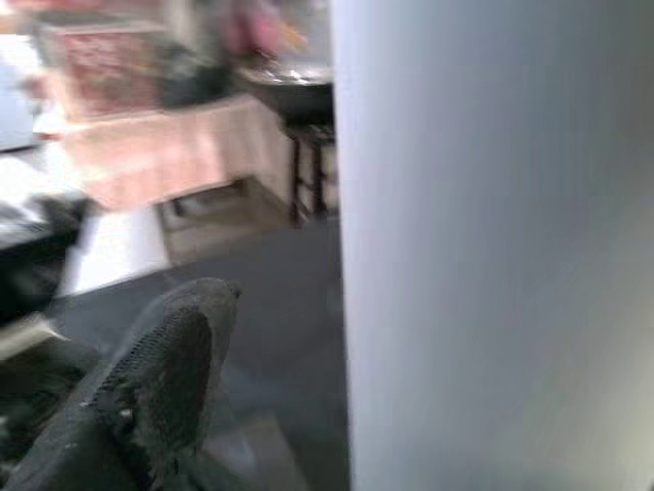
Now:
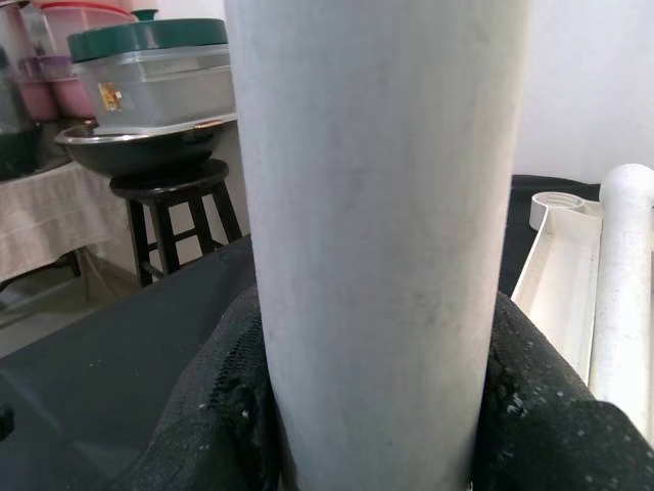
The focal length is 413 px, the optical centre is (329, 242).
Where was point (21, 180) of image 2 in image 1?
[209, 108]
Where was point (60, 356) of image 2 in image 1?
[209, 274]
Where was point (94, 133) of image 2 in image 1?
[276, 73]
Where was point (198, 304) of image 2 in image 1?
[328, 258]
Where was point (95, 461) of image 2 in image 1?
hidden
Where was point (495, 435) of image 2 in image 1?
out of view
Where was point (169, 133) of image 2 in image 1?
hidden
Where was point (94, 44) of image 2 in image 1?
out of view
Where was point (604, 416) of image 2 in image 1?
out of view
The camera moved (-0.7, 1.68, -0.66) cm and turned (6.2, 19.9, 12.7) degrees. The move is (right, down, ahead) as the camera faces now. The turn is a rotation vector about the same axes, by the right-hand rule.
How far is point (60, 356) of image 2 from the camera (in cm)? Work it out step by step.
Same point in image 1: (209, 274)
Lens distortion: small
Corrected for the turn = (209, 274) rotated by (-6.2, -19.9, -12.7) degrees = (43, 379)
Shift in y = 379 - 356 = 23 px
Pixels from centre = 379 - 242 = 137 px
Depth = (focal length * move down - pixels from centre * move ahead) / shift = (413 * 1.68 - 137 * (-0.66)) / 23 = (693.84 - (-90.42)) / 23 = 784.26 / 23 = 34.1 cm
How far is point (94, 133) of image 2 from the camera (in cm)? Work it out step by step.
Same point in image 1: (276, 73)
Lens distortion: small
Corrected for the turn = (276, 73) rotated by (-6.2, -19.9, -12.7) degrees = (87, 139)
Shift in x = 87 - 94 = -7 px, too small to triangulate
Estimated depth ≈ 88.5 cm
